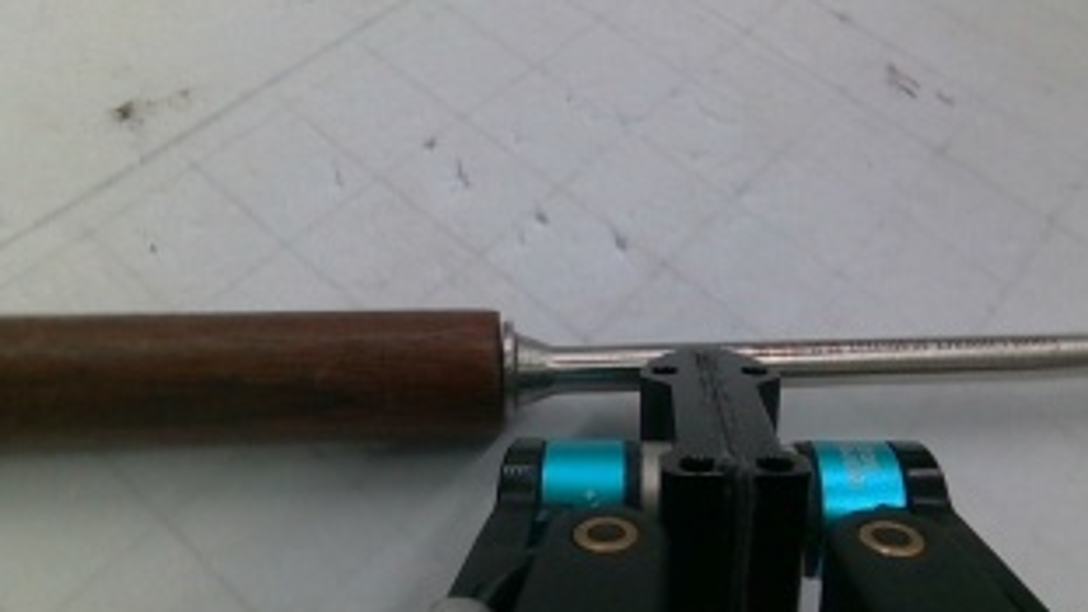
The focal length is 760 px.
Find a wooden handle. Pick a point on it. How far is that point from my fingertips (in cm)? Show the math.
Where the fingertips would meet: at (694, 428), depth ~ 11.4 cm
Wooden handle: at (239, 375), depth ~ 9.9 cm
Ahead = object depth - fingertip depth = 9.9 - 11.4 = -1.5 cm
Right of the fingertips ~ -6.1 cm
Down from the fingertips ~ -0.8 cm
Total distance = sqrt(ahead**2 + right**2 + down**2) = sqrt((-1.5)**2 + (-6.1)**2 + (-0.8)**2) = 6.3 cm
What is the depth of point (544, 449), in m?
0.079
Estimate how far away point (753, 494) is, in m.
0.071
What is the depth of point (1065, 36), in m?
0.169
